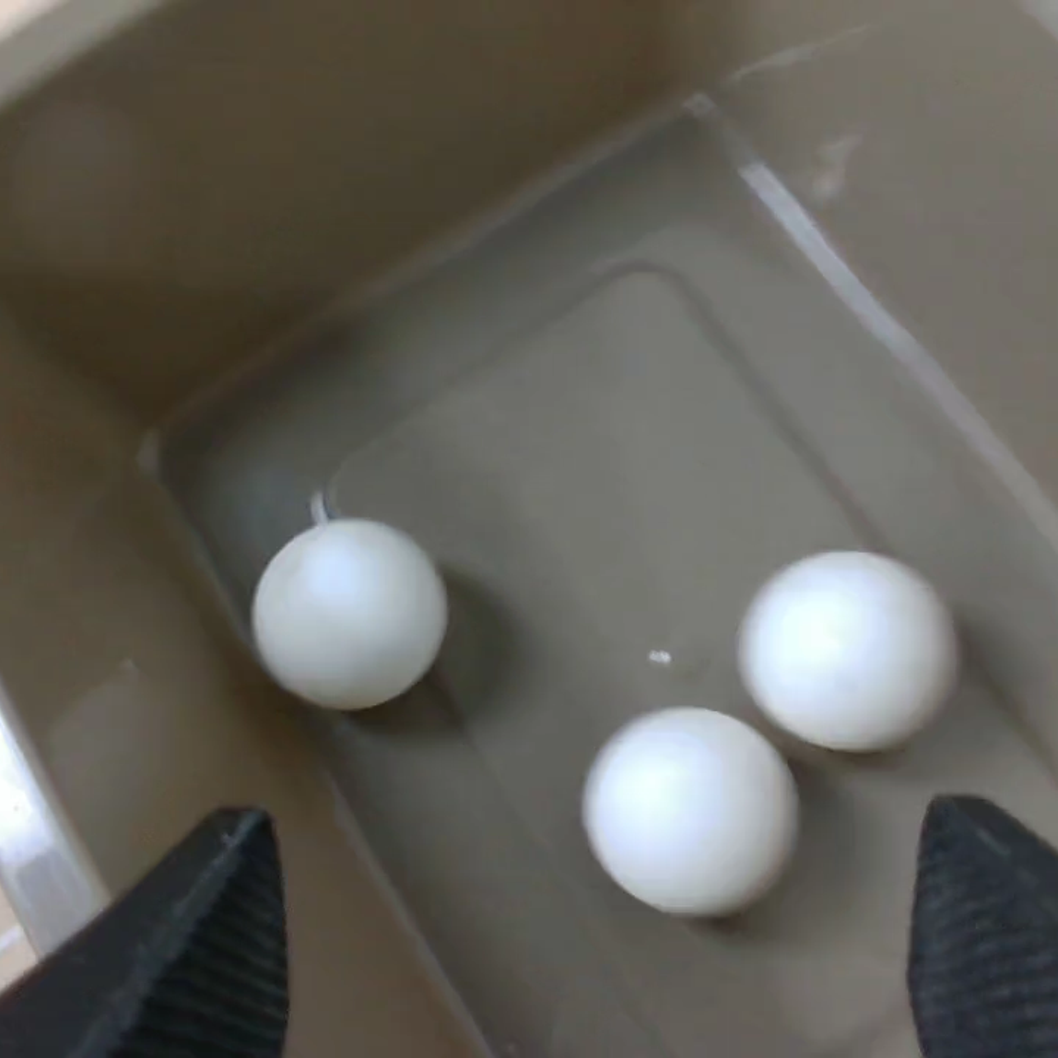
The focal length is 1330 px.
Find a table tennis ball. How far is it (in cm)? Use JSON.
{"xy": [688, 803], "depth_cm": 25.4}
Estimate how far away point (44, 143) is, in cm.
25.6
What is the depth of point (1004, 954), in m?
0.097
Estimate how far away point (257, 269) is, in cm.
30.8
